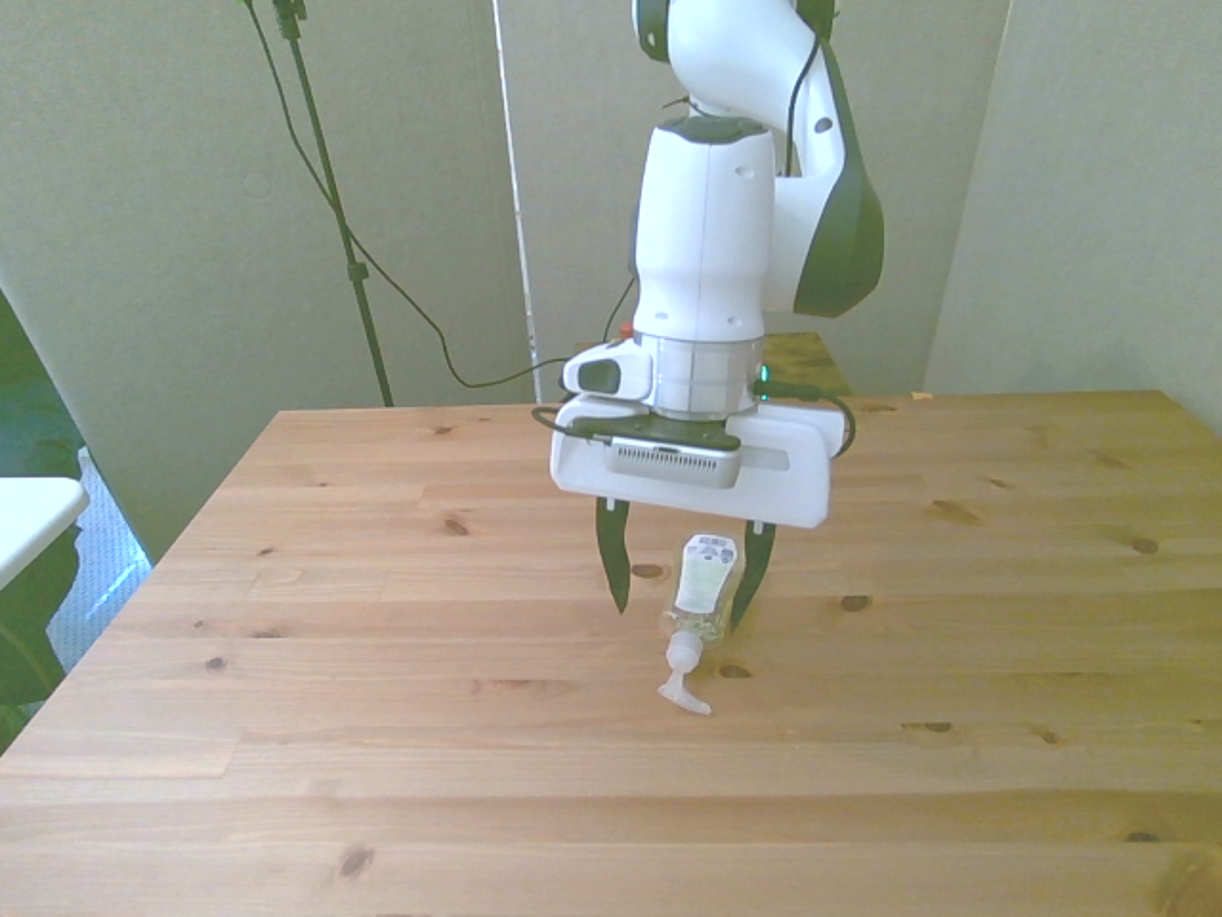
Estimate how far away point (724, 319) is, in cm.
46.3
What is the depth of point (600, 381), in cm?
50.3
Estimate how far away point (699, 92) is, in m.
0.66
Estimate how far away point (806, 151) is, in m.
0.59
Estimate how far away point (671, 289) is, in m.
0.46
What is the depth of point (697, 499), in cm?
52.3
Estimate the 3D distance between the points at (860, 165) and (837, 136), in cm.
3.3
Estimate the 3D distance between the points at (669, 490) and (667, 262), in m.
0.16
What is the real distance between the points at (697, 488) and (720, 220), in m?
0.18
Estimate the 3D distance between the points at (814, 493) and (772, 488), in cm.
2.8
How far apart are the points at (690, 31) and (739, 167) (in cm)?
26.4
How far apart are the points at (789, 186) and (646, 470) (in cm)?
22.4
